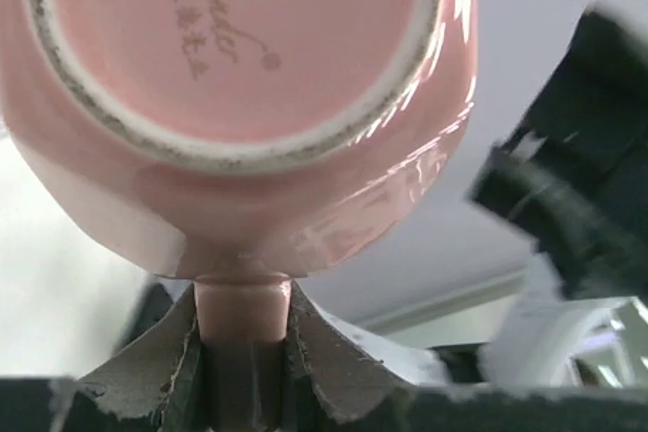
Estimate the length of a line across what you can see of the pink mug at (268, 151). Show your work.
True span ≈ 5.6 cm
Edges: (20, 151), (451, 151)
Span in the image = 451 - 20 = 431 px
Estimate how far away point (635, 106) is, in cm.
27.1
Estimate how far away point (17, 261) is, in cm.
39.6
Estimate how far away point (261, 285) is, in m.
0.09
